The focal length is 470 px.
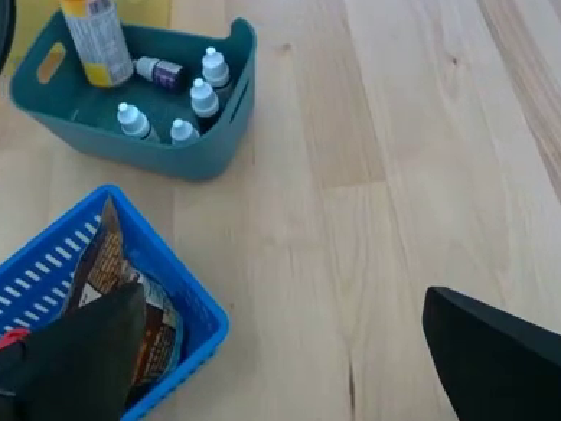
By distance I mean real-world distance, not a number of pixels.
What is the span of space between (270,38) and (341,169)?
13.1 cm

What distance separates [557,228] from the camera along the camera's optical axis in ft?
0.931

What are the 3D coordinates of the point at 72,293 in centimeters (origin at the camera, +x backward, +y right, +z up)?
(-17.3, -8.0, -3.2)

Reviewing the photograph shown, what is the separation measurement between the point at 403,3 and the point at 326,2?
0.192 feet

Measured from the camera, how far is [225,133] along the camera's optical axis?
0.285 meters

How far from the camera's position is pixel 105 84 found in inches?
12.99

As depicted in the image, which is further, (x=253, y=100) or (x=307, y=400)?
(x=253, y=100)

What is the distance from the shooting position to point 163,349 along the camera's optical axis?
243mm

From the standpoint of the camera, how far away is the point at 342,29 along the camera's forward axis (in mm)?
365

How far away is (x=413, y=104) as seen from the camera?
330 mm

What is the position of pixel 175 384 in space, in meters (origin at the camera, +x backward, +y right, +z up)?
(-0.219, -0.051, -0.084)

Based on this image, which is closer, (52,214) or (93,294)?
(93,294)

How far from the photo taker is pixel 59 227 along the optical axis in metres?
0.249

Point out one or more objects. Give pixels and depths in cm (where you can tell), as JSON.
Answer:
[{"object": "blue basket", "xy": [48, 319]}, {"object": "brown packet", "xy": [108, 271], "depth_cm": 19.9}]

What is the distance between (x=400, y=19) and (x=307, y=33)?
0.069 m

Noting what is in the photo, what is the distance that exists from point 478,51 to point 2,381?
1.188ft

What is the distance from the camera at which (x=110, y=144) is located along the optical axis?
28.9 centimetres

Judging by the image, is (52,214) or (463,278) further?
(52,214)
